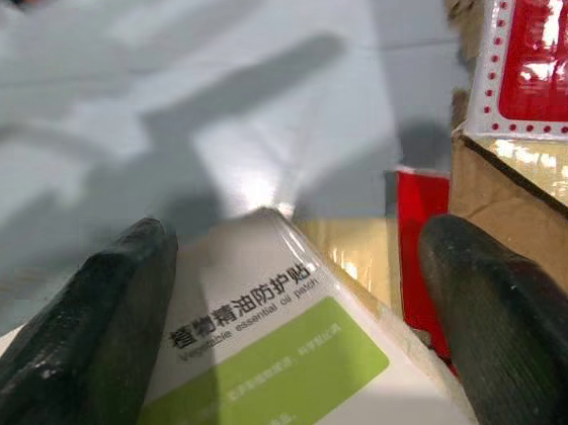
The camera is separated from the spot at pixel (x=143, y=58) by 20 centimetres.
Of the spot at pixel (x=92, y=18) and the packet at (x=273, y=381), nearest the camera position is the packet at (x=273, y=381).
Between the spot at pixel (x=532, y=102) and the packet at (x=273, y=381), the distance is 9 centimetres.
